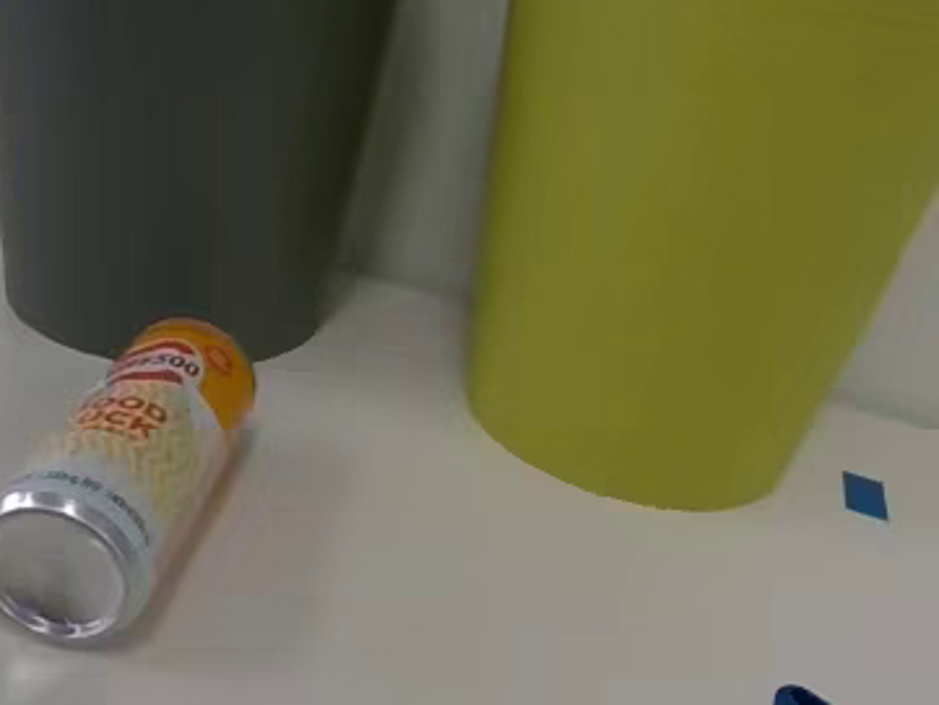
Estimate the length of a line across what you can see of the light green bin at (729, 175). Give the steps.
Actual size ≈ 16.5 cm
Edges: (489, 162), (912, 235)
Apparent size = sqrt((912 - 489)^2 + (235 - 162)^2) = 429 px
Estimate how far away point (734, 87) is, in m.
0.333
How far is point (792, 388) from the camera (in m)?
0.406
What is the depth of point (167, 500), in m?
0.309
